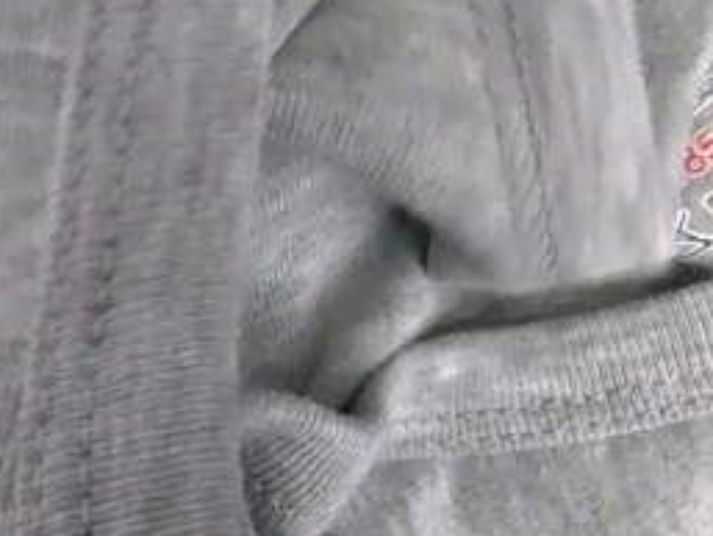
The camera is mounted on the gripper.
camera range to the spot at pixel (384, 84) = 10.5cm.
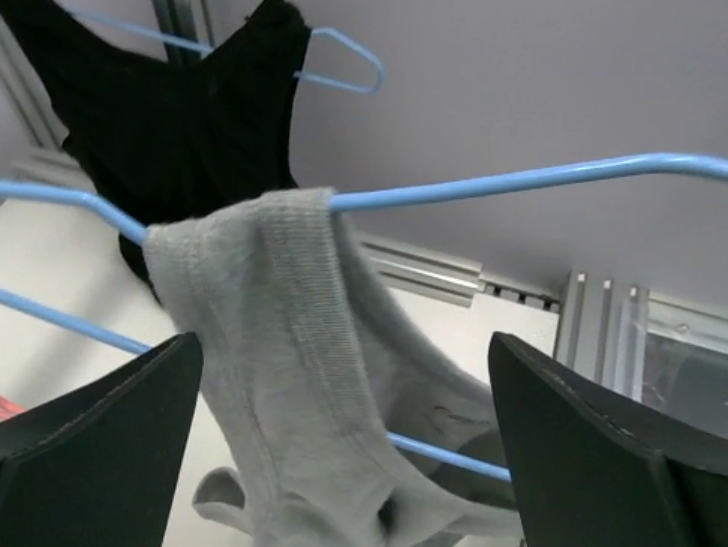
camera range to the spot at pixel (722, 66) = 45.0cm.
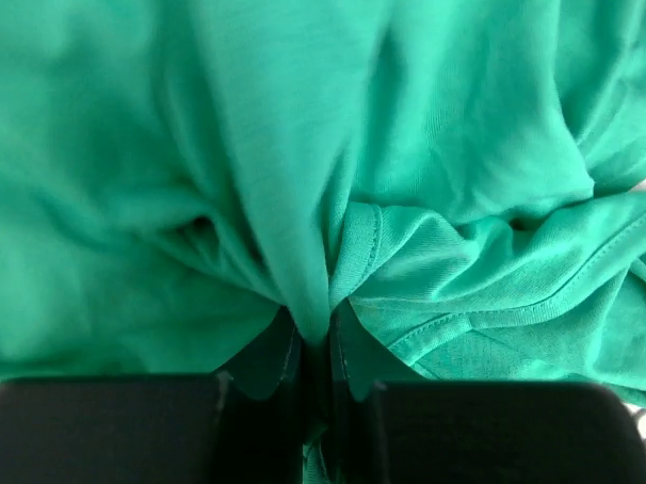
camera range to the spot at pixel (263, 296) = 12.3cm.
